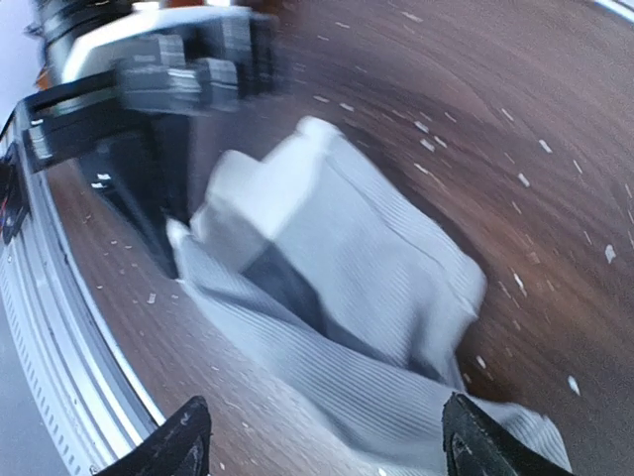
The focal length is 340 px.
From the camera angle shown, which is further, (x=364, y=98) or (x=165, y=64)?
(x=364, y=98)

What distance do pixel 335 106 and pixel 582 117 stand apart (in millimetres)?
151

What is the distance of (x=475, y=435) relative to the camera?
0.068 meters

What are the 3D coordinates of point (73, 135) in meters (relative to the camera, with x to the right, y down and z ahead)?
(-0.095, -0.039, 0.102)

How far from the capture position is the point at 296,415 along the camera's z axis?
0.524 ft

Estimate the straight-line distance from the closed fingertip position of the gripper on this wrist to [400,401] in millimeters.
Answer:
46

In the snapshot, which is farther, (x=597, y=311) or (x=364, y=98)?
(x=364, y=98)

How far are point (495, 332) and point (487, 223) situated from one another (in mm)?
53

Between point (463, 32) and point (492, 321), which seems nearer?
point (492, 321)

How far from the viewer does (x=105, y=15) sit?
0.113 meters

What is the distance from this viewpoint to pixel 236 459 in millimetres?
163

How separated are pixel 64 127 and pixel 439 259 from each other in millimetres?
172

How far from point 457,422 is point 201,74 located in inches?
4.37

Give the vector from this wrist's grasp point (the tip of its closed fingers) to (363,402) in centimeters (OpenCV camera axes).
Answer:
(1.5, 1.2, 3.2)

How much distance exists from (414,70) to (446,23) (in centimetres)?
5.1

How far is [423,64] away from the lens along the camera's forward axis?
0.184 meters

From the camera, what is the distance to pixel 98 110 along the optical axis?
0.354 feet

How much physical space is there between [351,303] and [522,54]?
0.608 ft

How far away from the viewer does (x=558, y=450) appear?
0.112m

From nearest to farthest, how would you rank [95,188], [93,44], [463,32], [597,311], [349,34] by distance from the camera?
1. [93,44]
2. [597,311]
3. [95,188]
4. [463,32]
5. [349,34]

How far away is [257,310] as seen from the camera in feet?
0.450

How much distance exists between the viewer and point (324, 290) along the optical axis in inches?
6.44

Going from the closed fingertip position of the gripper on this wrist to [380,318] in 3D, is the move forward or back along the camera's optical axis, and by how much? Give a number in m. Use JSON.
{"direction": "forward", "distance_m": 0.057}

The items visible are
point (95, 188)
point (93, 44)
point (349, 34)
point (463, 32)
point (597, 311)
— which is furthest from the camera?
point (349, 34)

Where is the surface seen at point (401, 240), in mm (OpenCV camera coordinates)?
(39, 2, 160)

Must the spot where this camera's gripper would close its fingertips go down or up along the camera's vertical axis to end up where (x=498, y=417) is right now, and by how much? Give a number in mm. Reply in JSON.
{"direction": "down", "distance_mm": 29}

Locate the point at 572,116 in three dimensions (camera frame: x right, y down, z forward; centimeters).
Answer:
(14.4, -6.8, 14.8)
